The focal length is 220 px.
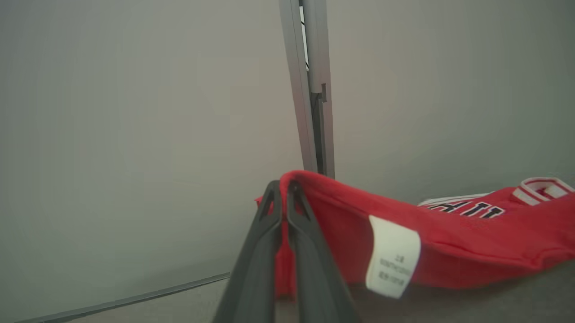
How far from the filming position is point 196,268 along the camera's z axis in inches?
20.52

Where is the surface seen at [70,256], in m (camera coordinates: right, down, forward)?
(-0.456, 0.181, 0.441)

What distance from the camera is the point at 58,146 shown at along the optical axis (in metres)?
0.339

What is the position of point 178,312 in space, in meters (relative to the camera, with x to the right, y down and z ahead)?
(-0.134, 0.175, 0.266)

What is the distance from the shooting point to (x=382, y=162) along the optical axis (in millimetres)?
489

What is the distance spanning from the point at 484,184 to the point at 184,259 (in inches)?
31.44

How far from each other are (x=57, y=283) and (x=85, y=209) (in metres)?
0.244

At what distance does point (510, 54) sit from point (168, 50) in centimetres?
63.3

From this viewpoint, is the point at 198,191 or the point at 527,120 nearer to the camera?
the point at 198,191

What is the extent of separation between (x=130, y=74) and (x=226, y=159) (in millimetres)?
192

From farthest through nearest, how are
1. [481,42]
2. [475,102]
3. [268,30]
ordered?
[475,102] → [481,42] → [268,30]

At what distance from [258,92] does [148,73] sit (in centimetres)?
16.4

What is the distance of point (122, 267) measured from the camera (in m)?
0.479

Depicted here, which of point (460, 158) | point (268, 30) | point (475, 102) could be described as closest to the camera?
point (268, 30)

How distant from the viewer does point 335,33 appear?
350 mm

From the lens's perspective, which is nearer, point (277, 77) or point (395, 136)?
point (277, 77)

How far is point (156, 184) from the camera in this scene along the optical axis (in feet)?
1.321

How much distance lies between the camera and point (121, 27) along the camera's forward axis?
28.7 cm

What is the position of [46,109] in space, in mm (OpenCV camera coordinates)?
(-362, -94, 312)

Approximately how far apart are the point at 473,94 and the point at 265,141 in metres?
0.444

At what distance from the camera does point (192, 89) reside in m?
0.341

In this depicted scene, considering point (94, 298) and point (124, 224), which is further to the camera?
point (94, 298)

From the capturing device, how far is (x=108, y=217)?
0.415m
